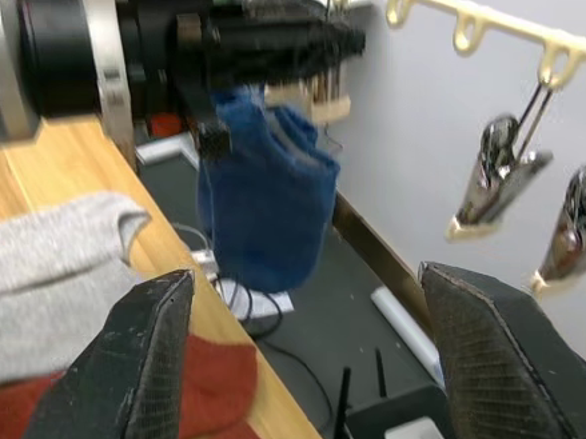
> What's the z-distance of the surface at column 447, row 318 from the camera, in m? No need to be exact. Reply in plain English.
The distance from the camera to the surface at column 447, row 318 is 0.09m.
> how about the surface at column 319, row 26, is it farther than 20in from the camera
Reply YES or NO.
NO
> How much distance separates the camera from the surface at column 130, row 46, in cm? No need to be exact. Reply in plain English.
The surface at column 130, row 46 lies at roughly 19cm from the camera.
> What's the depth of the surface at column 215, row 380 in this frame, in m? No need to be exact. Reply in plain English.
The surface at column 215, row 380 sits 0.34m from the camera.
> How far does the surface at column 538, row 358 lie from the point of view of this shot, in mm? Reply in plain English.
From the lens, the surface at column 538, row 358 is about 68mm away.
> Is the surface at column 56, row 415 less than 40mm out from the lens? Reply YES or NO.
NO
